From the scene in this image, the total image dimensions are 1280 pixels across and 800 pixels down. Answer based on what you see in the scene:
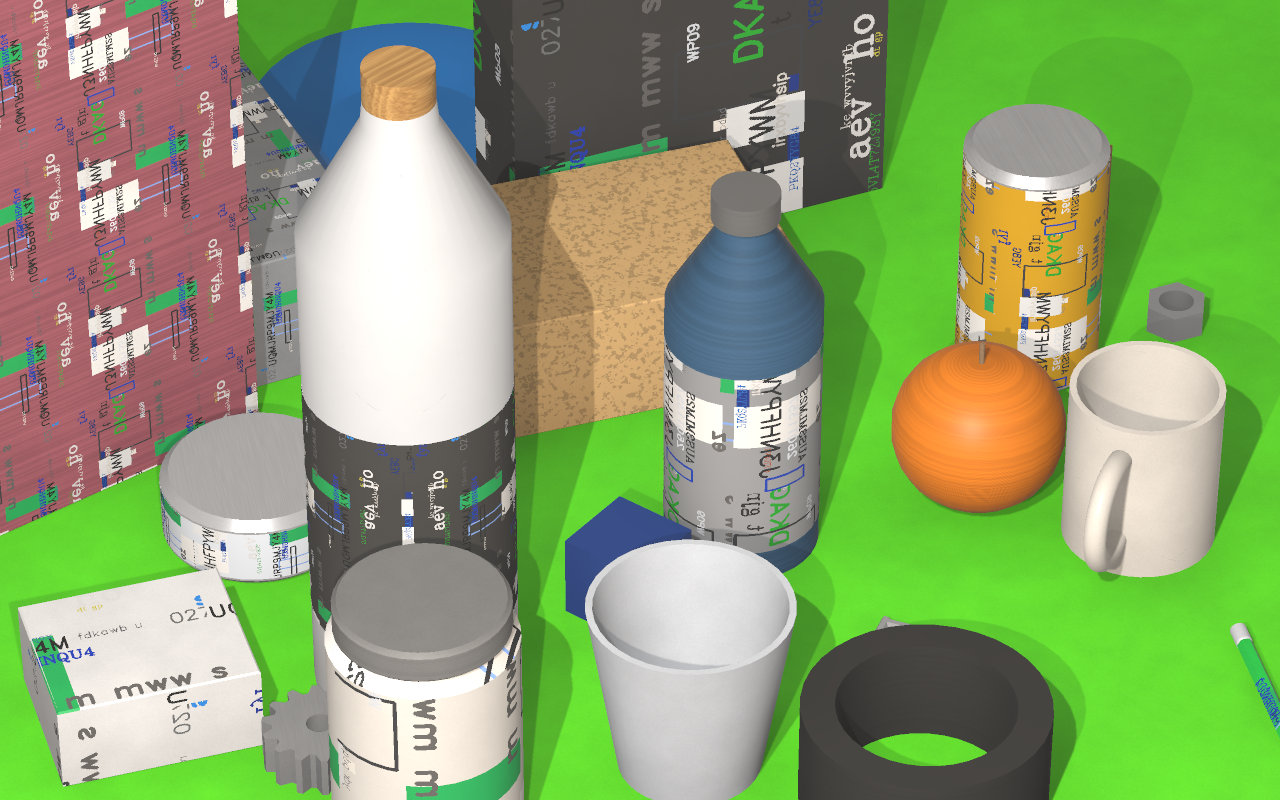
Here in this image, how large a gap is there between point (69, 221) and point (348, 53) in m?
0.377

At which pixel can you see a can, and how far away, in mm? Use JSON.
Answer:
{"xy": [1033, 235], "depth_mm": 2456}

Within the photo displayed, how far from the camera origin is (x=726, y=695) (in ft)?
7.359

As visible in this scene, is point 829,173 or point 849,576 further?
point 829,173

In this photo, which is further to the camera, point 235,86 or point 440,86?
point 440,86

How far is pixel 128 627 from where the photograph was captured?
2319 millimetres

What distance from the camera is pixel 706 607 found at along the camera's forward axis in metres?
2.310

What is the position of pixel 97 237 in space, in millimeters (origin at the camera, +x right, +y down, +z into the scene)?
(-235, -70, 2379)

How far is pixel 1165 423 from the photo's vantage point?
8.000 ft

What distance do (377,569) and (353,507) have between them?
5.8cm

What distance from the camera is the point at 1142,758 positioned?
2.315m

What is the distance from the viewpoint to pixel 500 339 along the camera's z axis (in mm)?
2231

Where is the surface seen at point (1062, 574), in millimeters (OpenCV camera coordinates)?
(186, 77, 2413)

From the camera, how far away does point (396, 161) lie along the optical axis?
2.178m

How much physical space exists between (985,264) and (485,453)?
323 mm

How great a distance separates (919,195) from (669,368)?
0.313 metres

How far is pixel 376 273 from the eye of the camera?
218.6cm

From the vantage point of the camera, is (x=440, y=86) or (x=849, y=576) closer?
(x=849, y=576)
